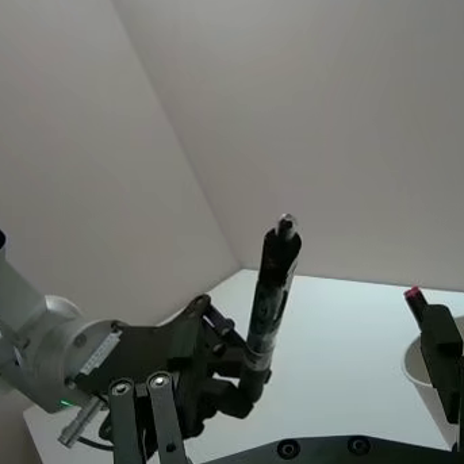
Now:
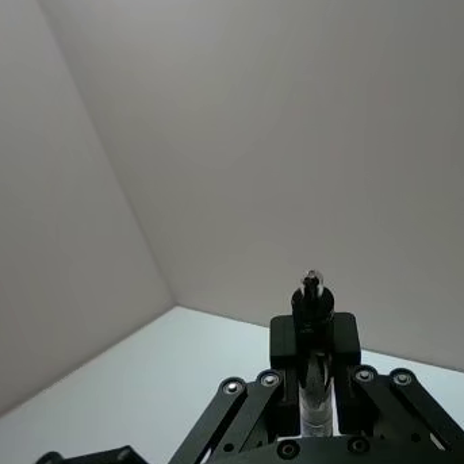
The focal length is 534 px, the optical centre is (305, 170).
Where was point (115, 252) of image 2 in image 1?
[172, 189]
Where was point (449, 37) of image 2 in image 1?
out of view
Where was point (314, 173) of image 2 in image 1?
[362, 113]
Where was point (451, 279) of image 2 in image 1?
out of view
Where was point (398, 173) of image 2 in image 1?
[441, 111]
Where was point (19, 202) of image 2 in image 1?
[89, 138]
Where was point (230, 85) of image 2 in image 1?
[286, 31]
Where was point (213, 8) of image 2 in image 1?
out of view
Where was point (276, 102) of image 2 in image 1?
[329, 46]
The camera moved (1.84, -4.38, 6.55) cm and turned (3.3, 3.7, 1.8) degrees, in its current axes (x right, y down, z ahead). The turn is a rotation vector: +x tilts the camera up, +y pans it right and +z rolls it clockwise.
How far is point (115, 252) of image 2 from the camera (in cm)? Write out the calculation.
Same point in image 1: (172, 189)
Lens distortion: small
Without the rotation = (172, 189) rotated by (-3.3, -3.7, -1.8) degrees = (135, 225)
Shift in y = 225 - 252 = -27 px
Pixels from centre = 225 - 170 = 55 px
Depth = (focal length · move down - pixels from centre · move ahead) / shift = (534 · (-4.38) - 55 · 6.55) / (-27) = (-2338.92 - 360.25) / (-27) = -2699.17 / (-27) = 100.0 cm
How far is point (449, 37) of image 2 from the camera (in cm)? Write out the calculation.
Same point in image 1: out of view, so can't triangulate
Depth by eye ≈ 51.3 cm
